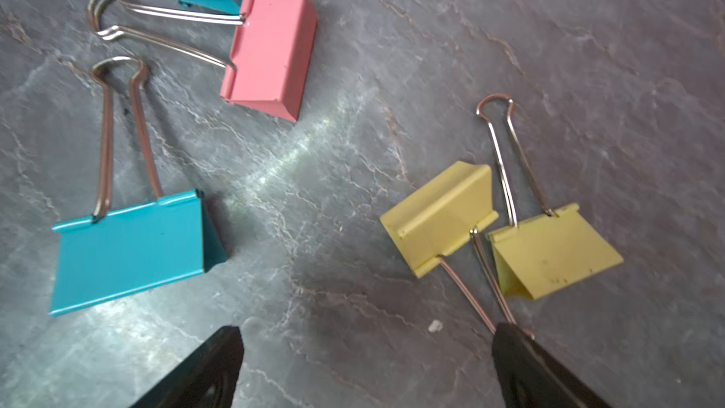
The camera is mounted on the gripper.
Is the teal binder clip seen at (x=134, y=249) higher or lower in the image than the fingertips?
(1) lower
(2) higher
(2) higher
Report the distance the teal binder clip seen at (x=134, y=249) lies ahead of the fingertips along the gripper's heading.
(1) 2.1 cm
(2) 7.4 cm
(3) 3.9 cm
(1) 2.1 cm
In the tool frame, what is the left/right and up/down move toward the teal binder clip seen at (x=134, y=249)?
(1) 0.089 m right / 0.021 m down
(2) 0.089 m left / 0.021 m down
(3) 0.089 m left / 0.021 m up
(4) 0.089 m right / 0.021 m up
(3) 0.089 m left / 0.021 m up
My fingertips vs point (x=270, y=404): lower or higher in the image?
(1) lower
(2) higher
(2) higher
